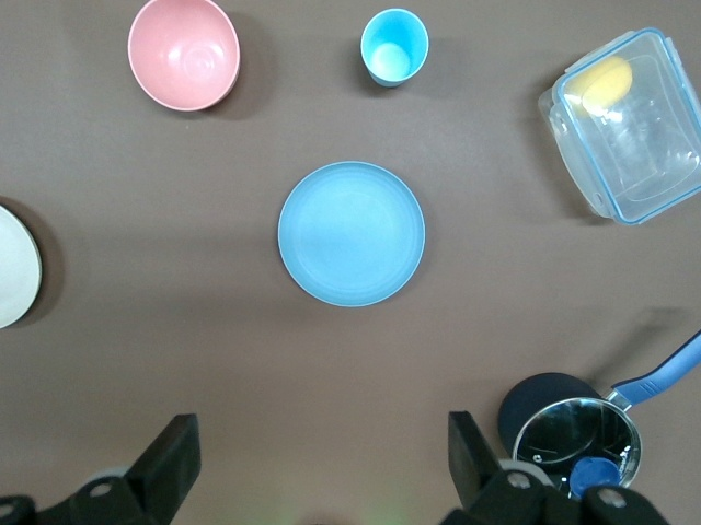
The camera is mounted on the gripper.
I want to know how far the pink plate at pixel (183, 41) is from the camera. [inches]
21.3 inches

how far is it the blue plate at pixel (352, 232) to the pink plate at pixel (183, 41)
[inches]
13.0 inches

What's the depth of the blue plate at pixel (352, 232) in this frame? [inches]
23.4 inches

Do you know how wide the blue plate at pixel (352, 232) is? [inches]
7.9 inches

